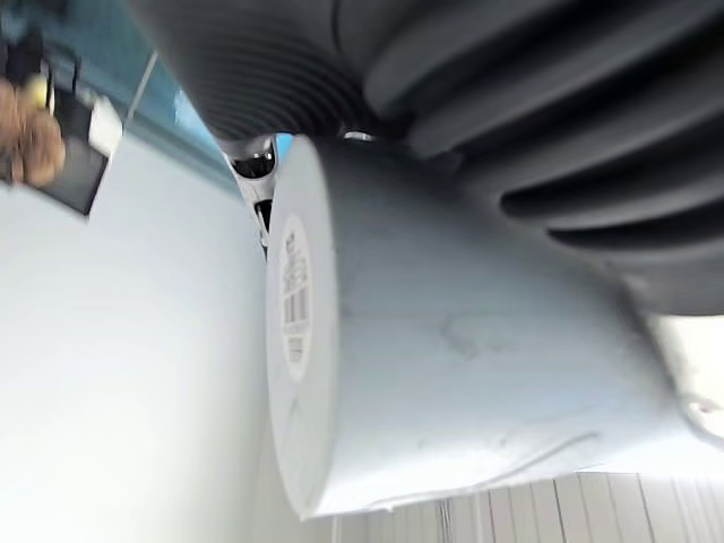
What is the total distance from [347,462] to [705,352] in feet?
0.238

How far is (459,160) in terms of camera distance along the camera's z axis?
0.237ft

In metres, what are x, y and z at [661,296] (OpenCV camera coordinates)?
(0.058, 0.004, 0.068)

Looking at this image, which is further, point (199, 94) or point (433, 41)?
point (199, 94)

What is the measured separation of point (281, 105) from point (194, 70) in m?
0.018

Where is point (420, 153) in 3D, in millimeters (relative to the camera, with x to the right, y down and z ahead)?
(10, -26, 73)

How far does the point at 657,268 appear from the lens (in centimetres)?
6.5

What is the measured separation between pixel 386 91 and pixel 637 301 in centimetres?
6.9

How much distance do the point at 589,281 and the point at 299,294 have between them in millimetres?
63

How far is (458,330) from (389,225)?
0.92 inches

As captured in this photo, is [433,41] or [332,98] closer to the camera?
[433,41]

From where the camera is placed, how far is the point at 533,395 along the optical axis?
0.212 ft

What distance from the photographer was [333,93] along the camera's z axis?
7.4 cm

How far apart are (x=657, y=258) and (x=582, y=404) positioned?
31 mm

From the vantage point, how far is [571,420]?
6.7 cm

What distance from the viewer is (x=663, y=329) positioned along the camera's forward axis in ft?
0.240

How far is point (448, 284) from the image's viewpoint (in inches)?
2.52

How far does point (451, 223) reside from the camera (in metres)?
0.069

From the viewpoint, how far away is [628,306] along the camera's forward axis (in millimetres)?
75

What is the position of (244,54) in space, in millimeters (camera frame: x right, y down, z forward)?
(-25, -44, 68)
